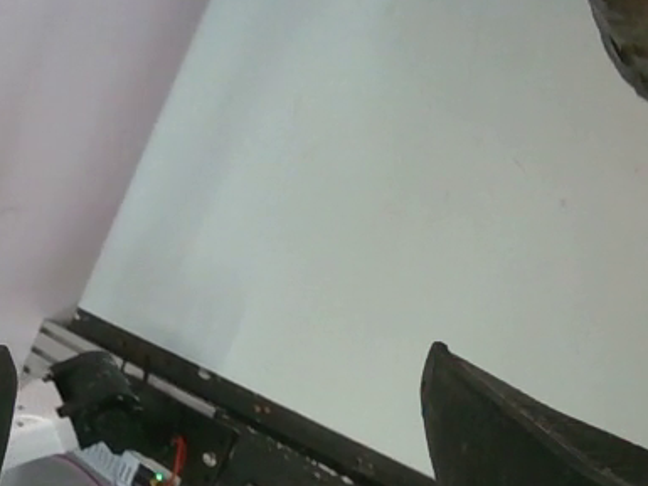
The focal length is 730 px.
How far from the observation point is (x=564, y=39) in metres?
0.682

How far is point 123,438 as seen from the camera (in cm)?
68.3

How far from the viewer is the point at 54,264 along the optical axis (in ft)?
3.197

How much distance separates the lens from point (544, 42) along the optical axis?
2.269 ft

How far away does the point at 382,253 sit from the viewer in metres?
0.706

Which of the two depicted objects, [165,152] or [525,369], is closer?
[525,369]

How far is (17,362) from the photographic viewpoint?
3.130 ft

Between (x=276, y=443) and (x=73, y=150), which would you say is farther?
(x=73, y=150)

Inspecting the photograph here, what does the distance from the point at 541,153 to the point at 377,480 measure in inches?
12.24

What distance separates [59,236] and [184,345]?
0.289m

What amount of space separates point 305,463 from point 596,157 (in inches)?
14.21

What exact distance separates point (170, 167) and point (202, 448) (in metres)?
0.387

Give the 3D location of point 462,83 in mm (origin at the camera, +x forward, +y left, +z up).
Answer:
(726, -128, 151)

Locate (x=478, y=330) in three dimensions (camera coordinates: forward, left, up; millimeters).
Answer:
(624, -126, -74)

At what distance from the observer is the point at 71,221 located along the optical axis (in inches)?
38.66

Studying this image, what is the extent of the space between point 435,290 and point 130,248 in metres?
0.445

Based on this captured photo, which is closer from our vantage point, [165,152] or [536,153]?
[536,153]

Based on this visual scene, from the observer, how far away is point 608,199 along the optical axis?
0.606 meters

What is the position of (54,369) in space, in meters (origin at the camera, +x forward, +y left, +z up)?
(0.680, 0.265, -0.124)

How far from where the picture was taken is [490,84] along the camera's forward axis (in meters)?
0.708

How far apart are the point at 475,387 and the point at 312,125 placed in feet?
2.347
